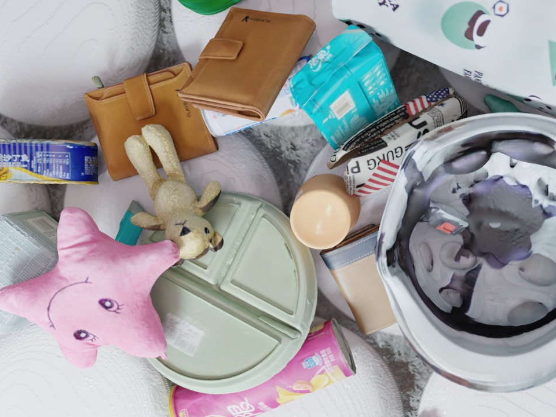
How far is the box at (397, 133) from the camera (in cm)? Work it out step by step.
Edge pixels: (347, 192), (463, 100)
True span ≈ 15.6 cm
Apparent span = √((463 − 347)² + (192 − 100)²) = 148 px
Focal length ≈ 530 px
Depth = focal length × true span / apparent span = 530 × 15.6 / 148 = 55.9 cm
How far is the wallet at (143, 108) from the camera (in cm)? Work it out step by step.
Edge pixels: (99, 143), (201, 111)
True span ≈ 12.4 cm
Apparent span = √((201 − 99)² + (143 − 111)²) = 107 px
Depth = focal length × true span / apparent span = 530 × 12.4 / 107 = 61.4 cm
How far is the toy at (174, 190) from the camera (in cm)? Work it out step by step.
Edge pixels: (124, 143), (223, 244)
True span ≈ 15.4 cm
Apparent span = √((223 − 124)² + (244 − 143)²) = 141 px
Depth = focal length × true span / apparent span = 530 × 15.4 / 141 = 57.9 cm
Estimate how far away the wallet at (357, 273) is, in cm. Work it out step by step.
Edge pixels: (347, 236), (395, 323)
True span ≈ 11.4 cm
Apparent span = √((395 − 347)² + (323 − 236)²) = 99 px
Depth = focal length × true span / apparent span = 530 × 11.4 / 99 = 61.0 cm
